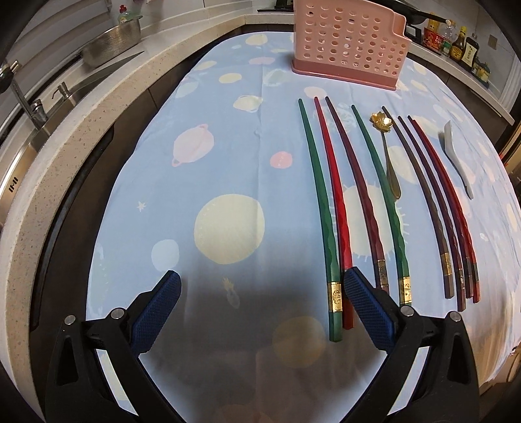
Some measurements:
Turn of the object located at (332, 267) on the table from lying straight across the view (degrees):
88
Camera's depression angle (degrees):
63
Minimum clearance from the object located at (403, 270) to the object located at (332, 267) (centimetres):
4.0
